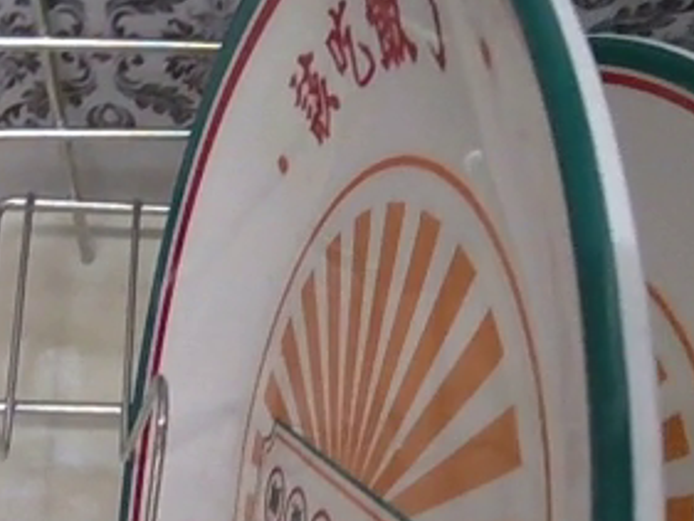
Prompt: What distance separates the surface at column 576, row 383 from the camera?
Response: 0.069m.

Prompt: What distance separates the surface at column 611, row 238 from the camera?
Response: 0.069m.

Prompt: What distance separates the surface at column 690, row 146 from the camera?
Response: 0.138m.

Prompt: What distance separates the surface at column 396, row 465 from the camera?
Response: 0.137m.

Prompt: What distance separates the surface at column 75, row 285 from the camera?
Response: 0.290m.

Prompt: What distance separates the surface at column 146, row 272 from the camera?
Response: 0.294m.

